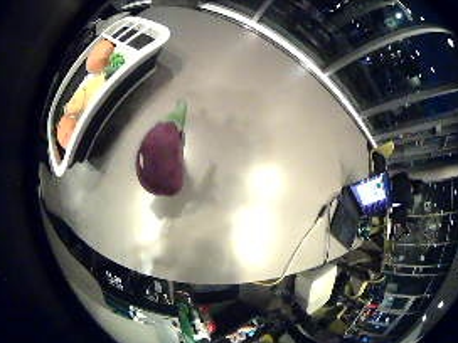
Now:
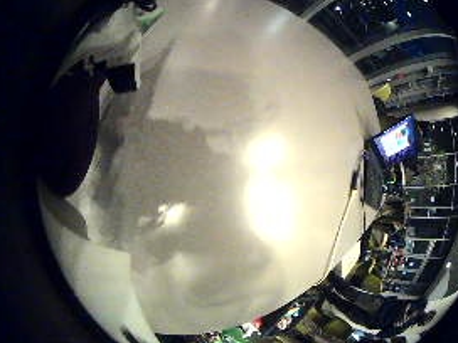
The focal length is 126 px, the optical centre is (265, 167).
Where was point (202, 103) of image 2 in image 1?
[239, 140]
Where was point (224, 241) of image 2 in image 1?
[227, 209]
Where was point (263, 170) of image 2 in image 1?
[258, 182]
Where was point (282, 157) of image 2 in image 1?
[270, 178]
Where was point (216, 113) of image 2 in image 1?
[244, 147]
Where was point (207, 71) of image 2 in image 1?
[245, 122]
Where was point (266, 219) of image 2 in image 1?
[252, 208]
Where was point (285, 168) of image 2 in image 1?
[270, 185]
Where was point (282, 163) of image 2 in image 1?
[269, 182]
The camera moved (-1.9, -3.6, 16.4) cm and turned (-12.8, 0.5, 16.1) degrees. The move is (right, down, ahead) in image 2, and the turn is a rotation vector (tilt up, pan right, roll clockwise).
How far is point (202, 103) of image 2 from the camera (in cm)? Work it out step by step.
In image 1: (239, 140)
Lens distortion: too large to triangulate
Depth ≈ 14.3 cm
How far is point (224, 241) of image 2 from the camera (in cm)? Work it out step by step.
In image 1: (227, 209)
Lens distortion: too large to triangulate
Depth ≈ 14.4 cm
